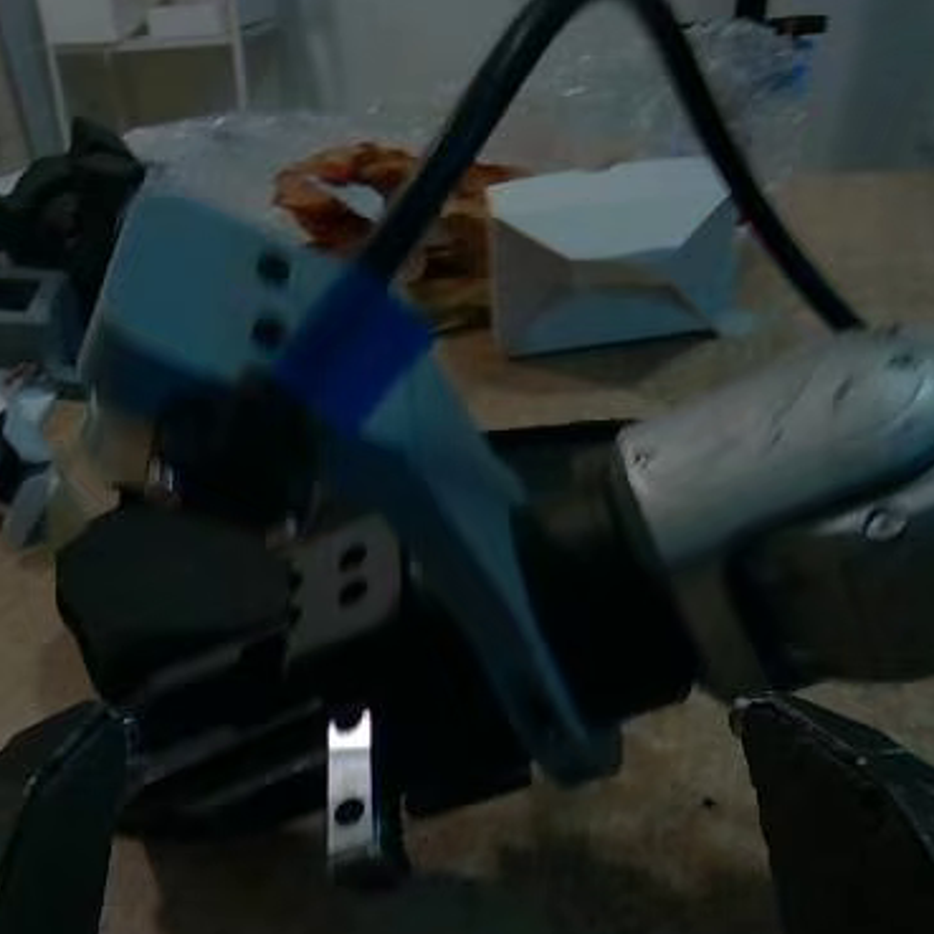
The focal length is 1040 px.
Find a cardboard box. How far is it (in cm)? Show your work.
Pixel: (618, 254)
Edges: (491, 271), (732, 238)
Span in pixels = sqrt((732 - 491)^2 + (271 - 238)^2) = 243 px
Real span ≈ 10.3 cm
Depth = focal length * real span / span in pixels = 1040 * 10.3 / 243 = 44.1 cm
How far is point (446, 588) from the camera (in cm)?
17.5
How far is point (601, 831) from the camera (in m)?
0.234
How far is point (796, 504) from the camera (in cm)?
17.0
